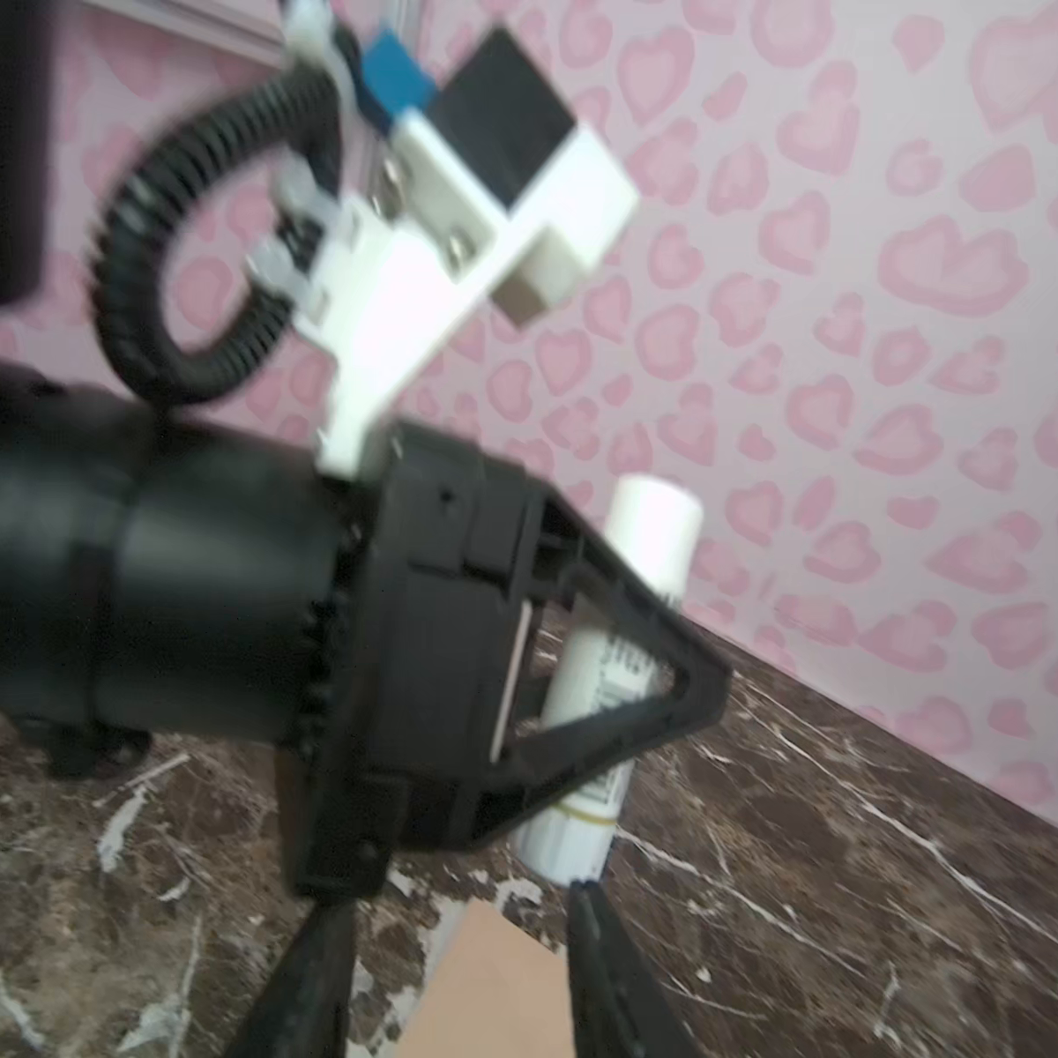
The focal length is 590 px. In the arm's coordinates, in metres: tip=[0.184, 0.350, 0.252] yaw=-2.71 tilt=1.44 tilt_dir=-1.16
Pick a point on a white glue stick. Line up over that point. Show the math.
White glue stick: pixel (654, 519)
Going straight down, the gripper lands: below the picture
Gap right in the picture ≈ 0.045 m
Gap up in the picture ≈ 0.071 m
Picture right, in the arm's axes = (cos(yaw), sin(yaw)) = (cos(-2.71), sin(-2.71)) = (-0.908, -0.418)
Picture up, in the arm's axes = (-sin(yaw), cos(yaw)) = (0.418, -0.908)
Move = gap right * picture right + gap up * picture up = 0.045 * (-0.908, -0.418) + 0.071 * (0.418, -0.908) = (-0.011, -0.083) m
Goal = tip + move = (0.184, 0.350) + (-0.011, -0.083) = (0.173, 0.267) m
Length of the move = sqrt((-0.011)^2 + (-0.083)^2) = 0.084 m
Already lined up (within 0.02 m)? 0.084 >= 0.02, so no
